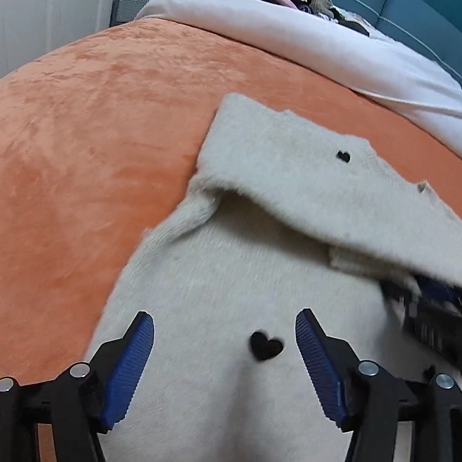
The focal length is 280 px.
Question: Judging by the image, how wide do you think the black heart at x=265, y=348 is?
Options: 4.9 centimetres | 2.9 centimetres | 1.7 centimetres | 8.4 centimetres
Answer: 1.7 centimetres

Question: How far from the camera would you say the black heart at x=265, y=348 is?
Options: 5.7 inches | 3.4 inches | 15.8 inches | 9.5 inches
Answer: 5.7 inches

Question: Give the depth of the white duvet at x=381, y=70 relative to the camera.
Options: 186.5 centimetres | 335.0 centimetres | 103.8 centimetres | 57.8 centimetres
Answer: 57.8 centimetres

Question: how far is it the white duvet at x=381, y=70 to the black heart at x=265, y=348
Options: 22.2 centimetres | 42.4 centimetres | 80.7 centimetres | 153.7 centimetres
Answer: 80.7 centimetres

